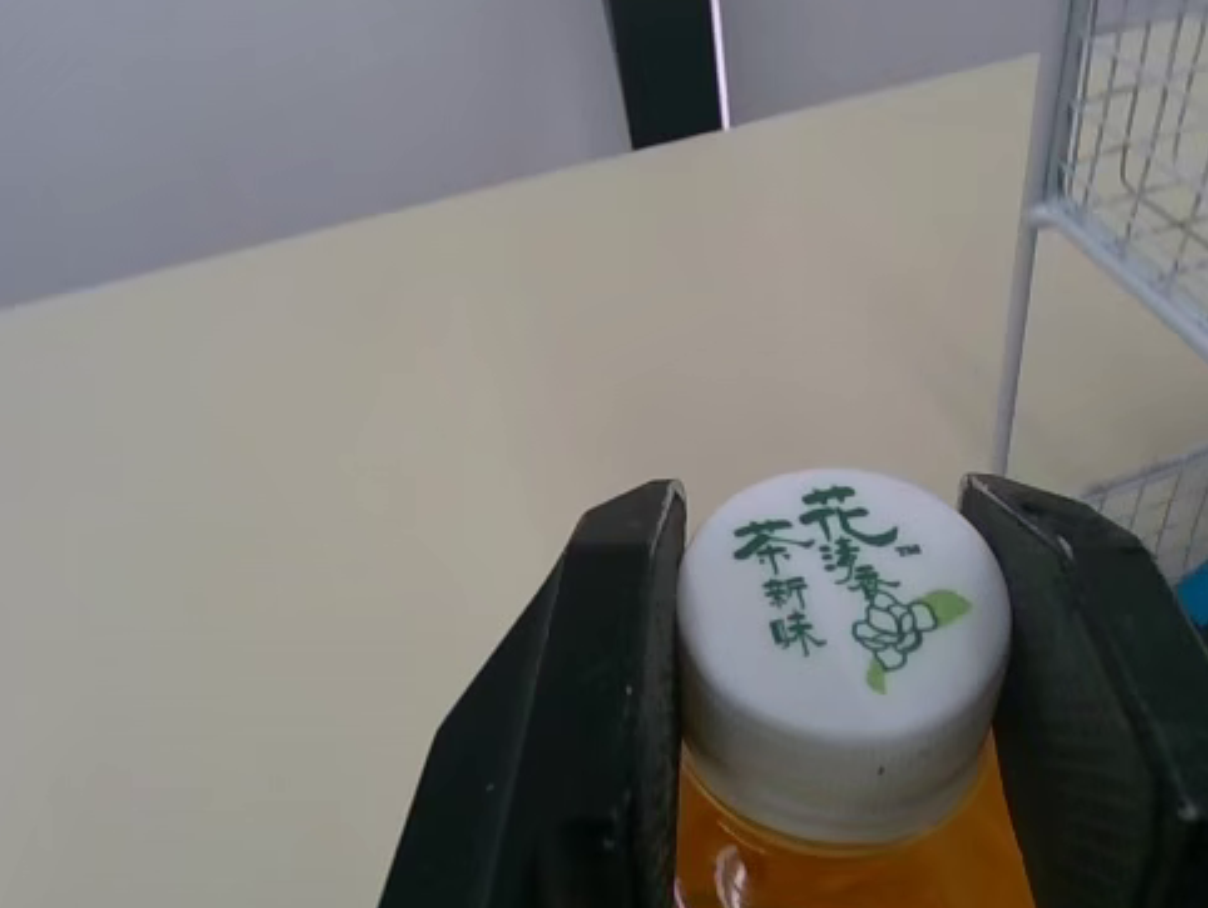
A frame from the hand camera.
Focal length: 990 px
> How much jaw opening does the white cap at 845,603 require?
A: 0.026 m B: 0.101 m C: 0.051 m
A
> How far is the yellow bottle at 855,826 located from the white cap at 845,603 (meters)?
0.018 m
